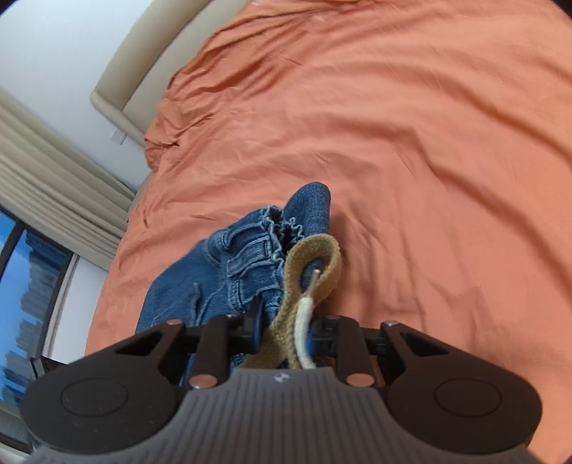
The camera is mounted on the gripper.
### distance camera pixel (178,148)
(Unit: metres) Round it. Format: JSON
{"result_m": 0.87}

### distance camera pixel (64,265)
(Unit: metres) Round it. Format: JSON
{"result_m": 1.25}

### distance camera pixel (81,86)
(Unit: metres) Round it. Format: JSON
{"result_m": 1.01}

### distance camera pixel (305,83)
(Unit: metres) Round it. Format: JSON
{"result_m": 0.41}

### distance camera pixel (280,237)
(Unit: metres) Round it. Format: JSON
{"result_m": 0.16}

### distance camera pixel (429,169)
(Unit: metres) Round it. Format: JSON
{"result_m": 0.18}

